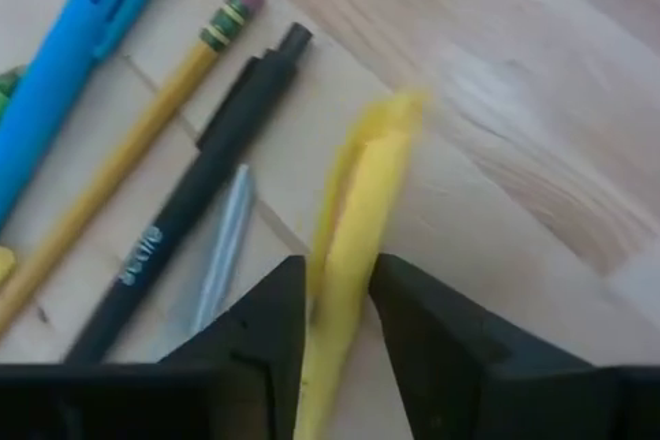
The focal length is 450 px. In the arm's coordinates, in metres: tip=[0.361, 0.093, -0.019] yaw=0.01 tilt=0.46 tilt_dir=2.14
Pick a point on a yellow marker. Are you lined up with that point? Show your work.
Yellow marker: pixel (353, 243)
Going straight down, the gripper lands at: (344, 272)
Error right in the image ≈ 0.003 m
Error up in the image ≈ 0.007 m
Image right, in the arm's axes = (cos(yaw), sin(yaw)) = (cos(0.01), sin(0.01)) = (1.000, 0.010)
Image up, in the arm's axes = (-sin(yaw), cos(yaw)) = (-0.010, 1.000)
Move = error right × image right + error up × image up = 0.003 × (1.000, 0.010) + 0.007 × (-0.010, 1.000) = (0.003, 0.007) m
Target = tip + move = (0.361, 0.093) + (0.003, 0.007) = (0.364, 0.100) m
Distance to move = √(0.003² + 0.007²) = 0.008 m
Lined up (within 0.02 m)? 0.008 < 0.02, so yes
